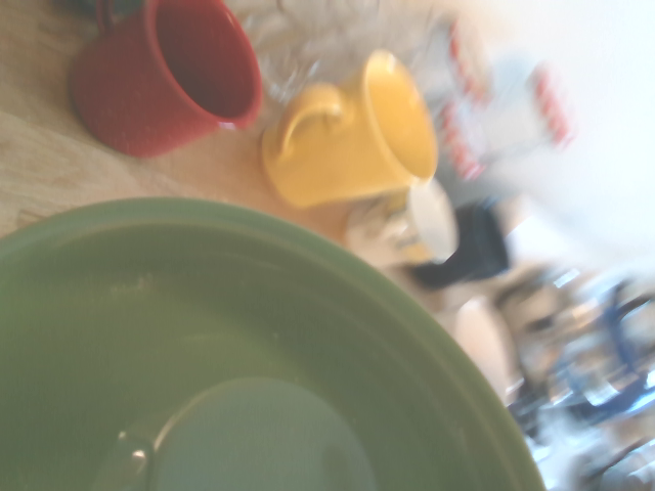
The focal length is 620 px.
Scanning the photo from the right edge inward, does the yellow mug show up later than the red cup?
no
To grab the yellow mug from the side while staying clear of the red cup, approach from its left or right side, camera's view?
right
